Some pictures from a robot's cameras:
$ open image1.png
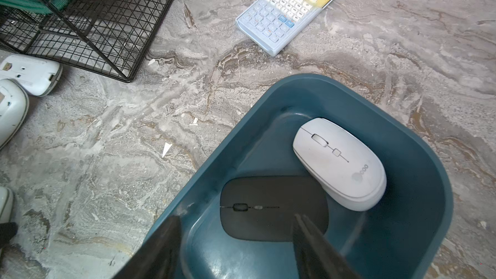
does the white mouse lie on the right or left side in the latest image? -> right
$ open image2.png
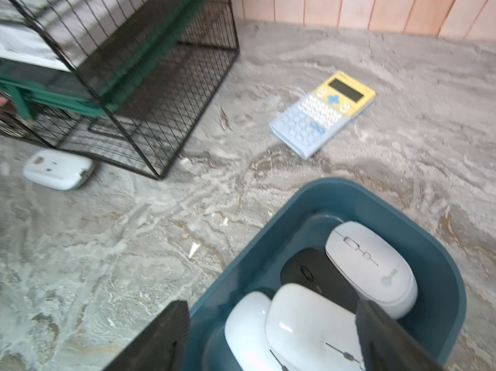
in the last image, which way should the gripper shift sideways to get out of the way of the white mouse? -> left
